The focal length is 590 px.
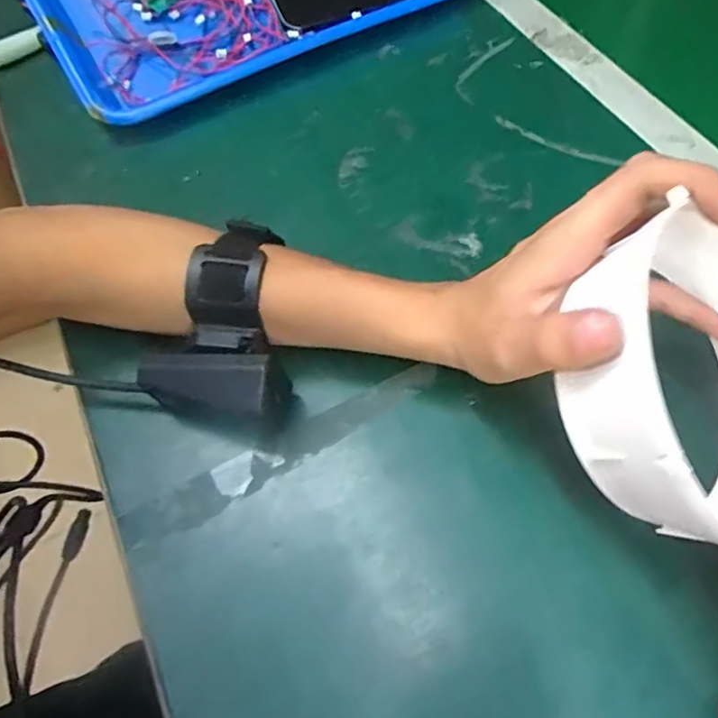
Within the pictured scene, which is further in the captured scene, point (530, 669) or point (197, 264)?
point (197, 264)

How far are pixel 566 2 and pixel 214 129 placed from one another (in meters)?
0.888

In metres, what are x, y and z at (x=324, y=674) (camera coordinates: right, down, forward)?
(-0.012, 0.133, 0.277)

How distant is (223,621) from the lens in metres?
0.291

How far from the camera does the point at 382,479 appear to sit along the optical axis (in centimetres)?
30.5

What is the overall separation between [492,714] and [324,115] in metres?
0.380

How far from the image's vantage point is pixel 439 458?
30.6cm

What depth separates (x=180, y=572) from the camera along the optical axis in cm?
30.2

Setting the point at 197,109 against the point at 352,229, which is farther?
the point at 197,109

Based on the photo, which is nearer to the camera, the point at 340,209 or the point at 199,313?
the point at 199,313

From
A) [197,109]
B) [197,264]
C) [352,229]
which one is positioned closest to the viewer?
[197,264]

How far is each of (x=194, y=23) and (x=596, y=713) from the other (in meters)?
0.518

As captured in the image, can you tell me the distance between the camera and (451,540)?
287mm

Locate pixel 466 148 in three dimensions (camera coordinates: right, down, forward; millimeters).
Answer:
(77, -150, 395)

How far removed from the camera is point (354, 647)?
0.914ft

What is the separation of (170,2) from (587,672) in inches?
20.56

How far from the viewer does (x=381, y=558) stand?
0.949 feet

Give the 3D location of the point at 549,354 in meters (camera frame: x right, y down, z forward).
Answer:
(0.066, -0.002, 0.196)

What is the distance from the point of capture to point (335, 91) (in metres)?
0.437

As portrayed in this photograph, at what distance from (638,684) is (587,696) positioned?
0.071 feet

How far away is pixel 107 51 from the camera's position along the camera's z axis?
17.74 inches

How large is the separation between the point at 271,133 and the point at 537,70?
21.3cm

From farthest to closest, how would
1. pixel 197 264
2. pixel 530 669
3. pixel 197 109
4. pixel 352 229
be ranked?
pixel 197 109
pixel 352 229
pixel 197 264
pixel 530 669
